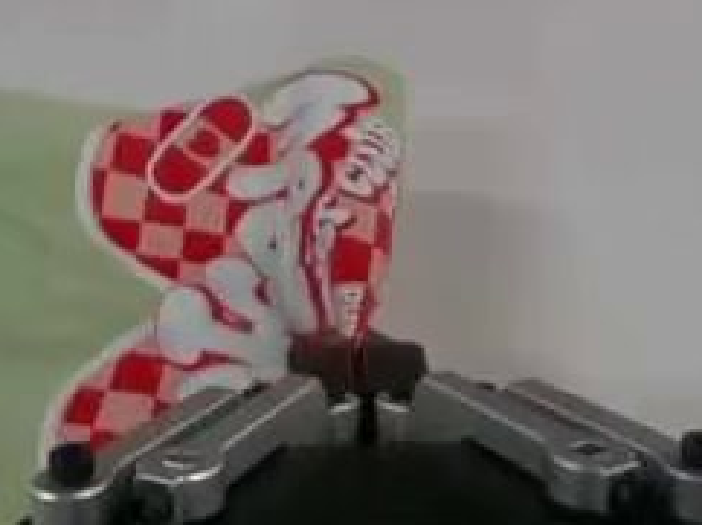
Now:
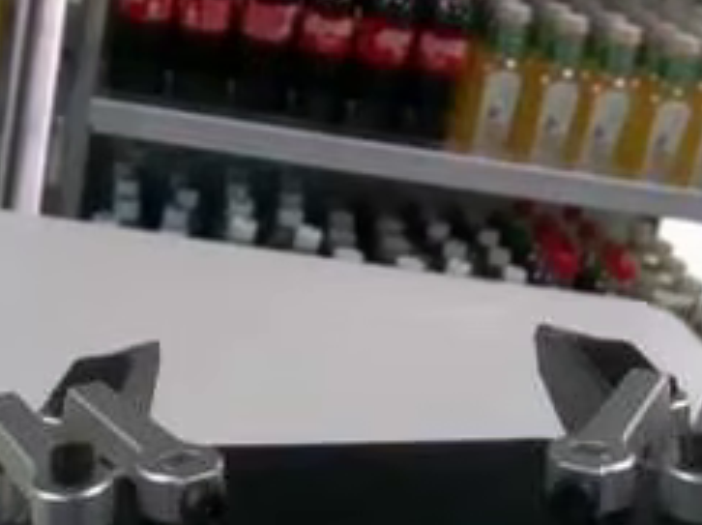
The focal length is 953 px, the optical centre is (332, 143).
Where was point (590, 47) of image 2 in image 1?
out of view
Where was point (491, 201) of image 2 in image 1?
out of view
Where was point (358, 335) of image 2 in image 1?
[700, 9]
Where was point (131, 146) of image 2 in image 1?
out of view
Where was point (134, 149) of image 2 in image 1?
out of view
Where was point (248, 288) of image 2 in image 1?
out of view
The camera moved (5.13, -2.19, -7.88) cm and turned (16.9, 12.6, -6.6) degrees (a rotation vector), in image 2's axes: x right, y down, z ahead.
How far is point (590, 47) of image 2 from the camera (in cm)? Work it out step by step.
In image 1: out of view, so can't triangulate
Depth ≈ 118.3 cm
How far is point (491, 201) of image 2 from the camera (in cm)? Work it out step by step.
In image 1: out of view, so can't triangulate
Depth ≈ 142.5 cm
